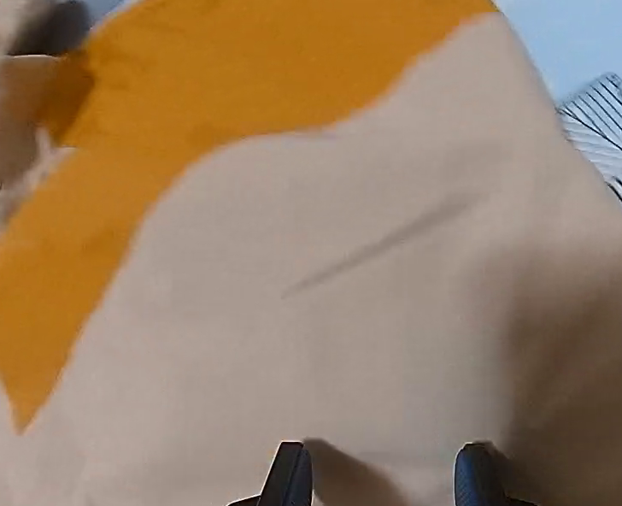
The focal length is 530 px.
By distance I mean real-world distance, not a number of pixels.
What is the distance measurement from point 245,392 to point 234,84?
0.121m

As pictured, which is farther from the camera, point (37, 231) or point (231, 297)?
point (37, 231)

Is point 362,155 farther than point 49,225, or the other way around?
point 49,225

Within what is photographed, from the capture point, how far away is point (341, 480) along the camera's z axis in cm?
11.7

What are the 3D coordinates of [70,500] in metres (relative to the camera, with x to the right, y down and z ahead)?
(-0.087, 0.082, 0.155)

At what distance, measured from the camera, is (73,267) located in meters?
0.181

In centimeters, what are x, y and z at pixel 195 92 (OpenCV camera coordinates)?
(-4.8, -6.6, 20.5)

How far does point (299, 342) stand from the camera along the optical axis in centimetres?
12.9

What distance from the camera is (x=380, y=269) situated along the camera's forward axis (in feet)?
0.413

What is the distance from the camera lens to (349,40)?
0.594 ft

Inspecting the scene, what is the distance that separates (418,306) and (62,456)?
13.5cm

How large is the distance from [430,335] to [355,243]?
31 mm

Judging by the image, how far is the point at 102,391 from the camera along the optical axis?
155 mm

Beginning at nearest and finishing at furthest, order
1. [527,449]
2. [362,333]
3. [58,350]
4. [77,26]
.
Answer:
[527,449] → [362,333] → [58,350] → [77,26]

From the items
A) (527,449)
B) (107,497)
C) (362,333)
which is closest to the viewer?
(527,449)

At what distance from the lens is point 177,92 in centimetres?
21.1

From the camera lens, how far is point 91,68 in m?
0.257

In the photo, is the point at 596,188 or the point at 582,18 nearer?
the point at 596,188

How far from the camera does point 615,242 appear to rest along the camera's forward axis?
10.3 cm

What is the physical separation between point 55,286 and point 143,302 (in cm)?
5.2

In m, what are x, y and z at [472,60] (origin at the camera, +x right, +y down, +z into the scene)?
(0.046, -0.058, 0.144)

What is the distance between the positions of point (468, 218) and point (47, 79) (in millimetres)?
229

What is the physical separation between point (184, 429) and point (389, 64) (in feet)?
0.427
